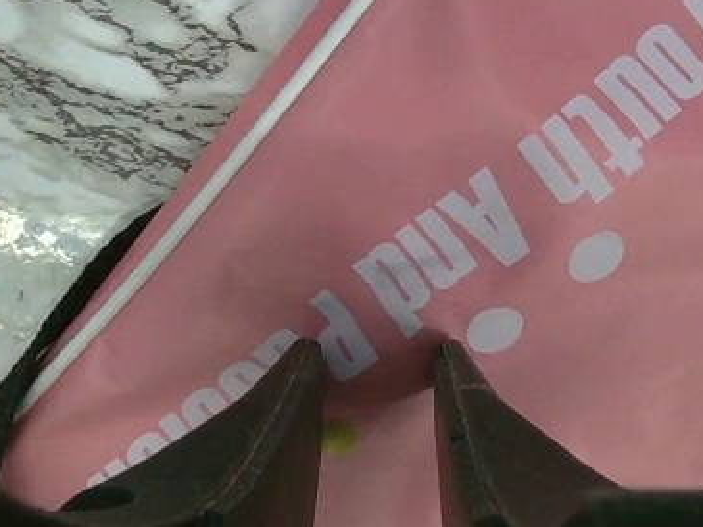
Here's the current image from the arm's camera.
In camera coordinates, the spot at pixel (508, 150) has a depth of 0.141 m.
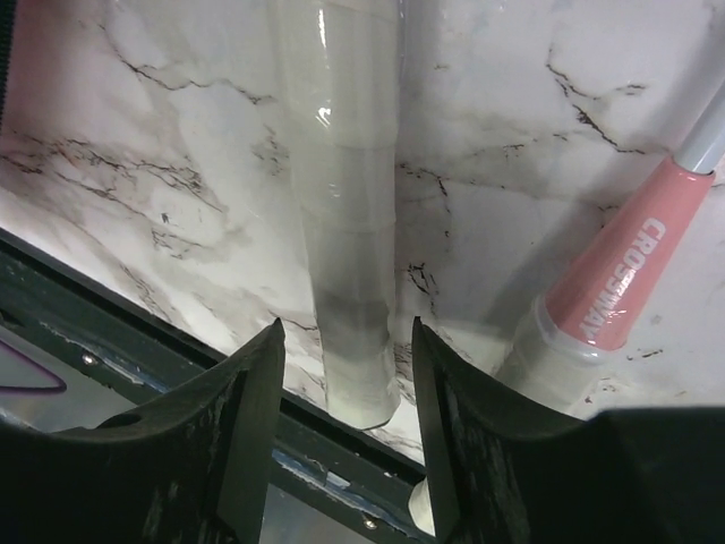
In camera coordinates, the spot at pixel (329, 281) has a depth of 0.132 m.
